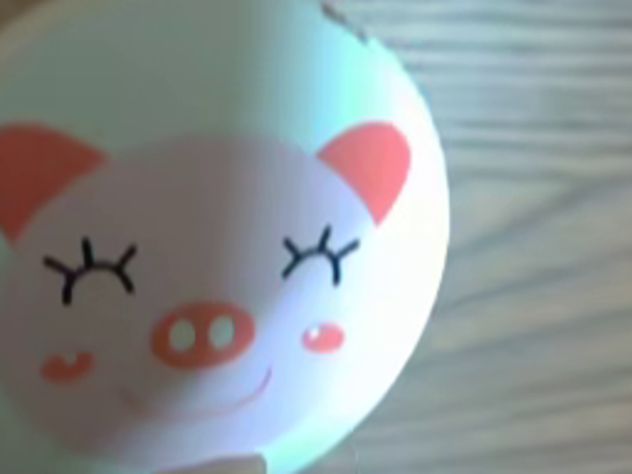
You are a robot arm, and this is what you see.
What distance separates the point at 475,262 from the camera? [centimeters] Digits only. 19.7
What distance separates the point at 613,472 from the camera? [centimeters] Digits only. 21.3
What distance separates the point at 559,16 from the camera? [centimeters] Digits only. 18.7
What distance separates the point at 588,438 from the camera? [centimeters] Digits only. 21.0
